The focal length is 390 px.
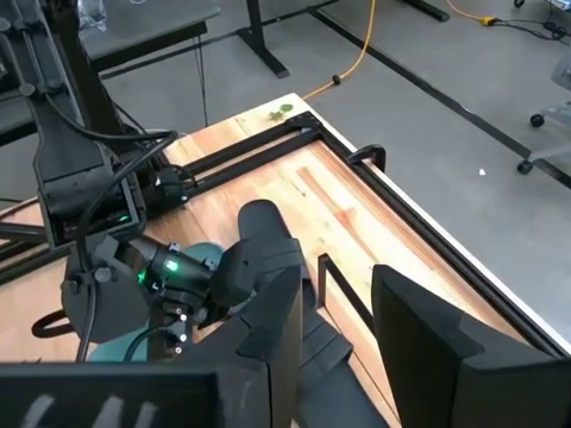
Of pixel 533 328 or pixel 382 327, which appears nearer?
pixel 382 327

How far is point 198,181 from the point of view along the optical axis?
0.78m

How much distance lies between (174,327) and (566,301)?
162.5 centimetres

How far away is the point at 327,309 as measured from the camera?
55.9 cm

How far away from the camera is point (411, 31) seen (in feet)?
9.57

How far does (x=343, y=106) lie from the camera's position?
2.39m

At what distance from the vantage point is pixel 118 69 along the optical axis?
9.414ft

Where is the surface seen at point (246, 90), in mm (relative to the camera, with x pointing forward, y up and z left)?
(2589, 819, 254)

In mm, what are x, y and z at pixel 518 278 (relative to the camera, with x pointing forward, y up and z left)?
(1525, -264, -949)

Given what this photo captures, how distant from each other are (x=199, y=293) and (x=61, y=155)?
0.573ft

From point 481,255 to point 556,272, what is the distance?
11.59 inches

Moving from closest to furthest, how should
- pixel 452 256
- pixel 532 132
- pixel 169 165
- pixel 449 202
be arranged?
pixel 452 256 < pixel 169 165 < pixel 449 202 < pixel 532 132

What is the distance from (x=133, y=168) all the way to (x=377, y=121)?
2.09m

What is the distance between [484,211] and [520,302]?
1350 millimetres

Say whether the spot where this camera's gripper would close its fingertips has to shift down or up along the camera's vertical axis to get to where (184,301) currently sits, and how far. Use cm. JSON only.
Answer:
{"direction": "down", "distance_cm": 6.6}

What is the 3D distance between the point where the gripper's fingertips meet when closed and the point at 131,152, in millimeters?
314

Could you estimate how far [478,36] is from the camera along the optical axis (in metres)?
2.80

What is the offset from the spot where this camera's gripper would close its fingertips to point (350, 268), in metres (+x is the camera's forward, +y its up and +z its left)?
(0.518, -0.069, -0.090)

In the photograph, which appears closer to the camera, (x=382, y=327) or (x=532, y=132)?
(x=382, y=327)

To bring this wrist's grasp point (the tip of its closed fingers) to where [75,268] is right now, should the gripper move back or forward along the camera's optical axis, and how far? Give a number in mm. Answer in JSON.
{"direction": "forward", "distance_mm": 225}

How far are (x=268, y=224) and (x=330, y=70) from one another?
2.29 metres

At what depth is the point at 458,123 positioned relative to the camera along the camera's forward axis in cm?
218.2

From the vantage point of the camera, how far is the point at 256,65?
2790mm

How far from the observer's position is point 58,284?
66.4 centimetres

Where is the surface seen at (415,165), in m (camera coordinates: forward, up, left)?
(2.000, 0.253, -0.685)

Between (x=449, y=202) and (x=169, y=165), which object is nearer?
(x=169, y=165)

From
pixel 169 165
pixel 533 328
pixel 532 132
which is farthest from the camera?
pixel 532 132
